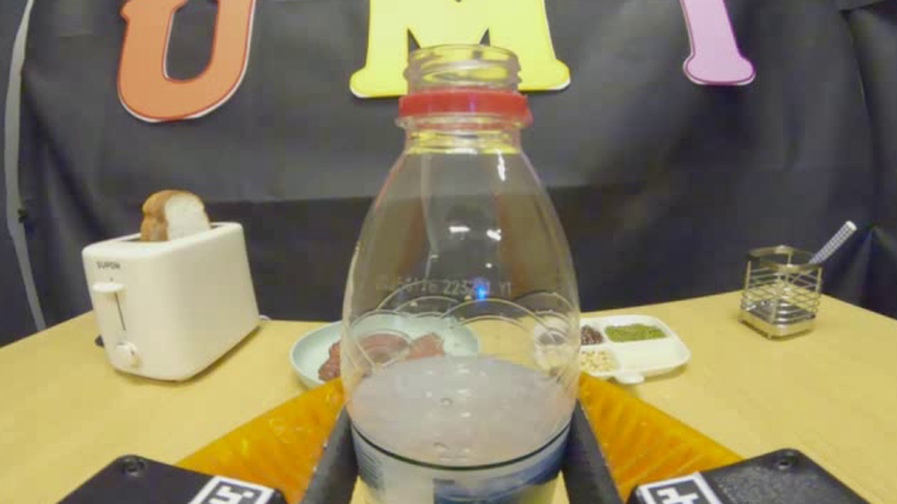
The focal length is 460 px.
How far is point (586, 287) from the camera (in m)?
0.70
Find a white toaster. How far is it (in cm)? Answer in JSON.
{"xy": [170, 287], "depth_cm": 38.0}
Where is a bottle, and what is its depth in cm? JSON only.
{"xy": [459, 298], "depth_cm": 9.2}
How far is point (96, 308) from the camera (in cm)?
35.7
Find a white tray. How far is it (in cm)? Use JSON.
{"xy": [647, 357], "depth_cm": 40.1}
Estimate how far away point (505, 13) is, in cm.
69.2
